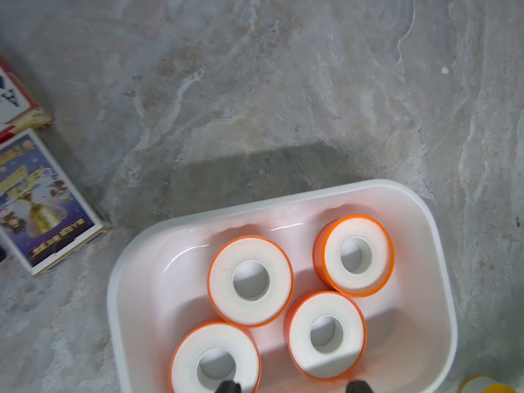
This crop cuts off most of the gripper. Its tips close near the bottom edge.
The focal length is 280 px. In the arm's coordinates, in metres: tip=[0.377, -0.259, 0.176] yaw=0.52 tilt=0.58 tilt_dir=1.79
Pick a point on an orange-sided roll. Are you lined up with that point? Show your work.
Orange-sided roll: at (352, 252)
Spot straight below the gripper: (261, 311)
Offset right in the picture ≈ 0.090 m
Offset up in the picture ≈ 0.048 m
Picture right, in the arm's axes = (cos(yaw), sin(yaw)) = (cos(0.52), sin(0.52)) = (0.868, 0.497)
Picture up, in the arm's axes = (-sin(yaw), cos(yaw)) = (-0.497, 0.868)
Move = offset right · picture right + offset up · picture up = 0.090 · (0.868, 0.497) + 0.048 · (-0.497, 0.868) = (0.054, 0.086) m
Goal = tip + move = (0.377, -0.259) + (0.054, 0.086) = (0.431, -0.173) m
Distance to move = √(0.054² + 0.086²) = 0.102 m
Lined up (within 0.02 m)? 0.102 ≥ 0.02, so no
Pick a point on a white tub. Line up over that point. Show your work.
White tub: at (158, 304)
Spot straight below the gripper: (261, 311)
Offset right in the picture ≈ -0.087 m
Offset up in the picture ≈ 0.006 m
Picture right, in the arm's axes = (cos(yaw), sin(yaw)) = (cos(0.52), sin(0.52)) = (0.868, 0.497)
Picture up, in the arm's axes = (-sin(yaw), cos(yaw)) = (-0.497, 0.868)
Move = offset right · picture right + offset up · picture up = -0.087 · (0.868, 0.497) + 0.006 · (-0.497, 0.868) = (-0.078, -0.038) m
Goal = tip + move = (0.377, -0.259) + (-0.078, -0.038) = (0.299, -0.297) m
Distance to move = √((-0.078)² + (-0.038)²) = 0.087 m
Lined up before moving (within 0.02 m)? 0.087 ≥ 0.02, so no
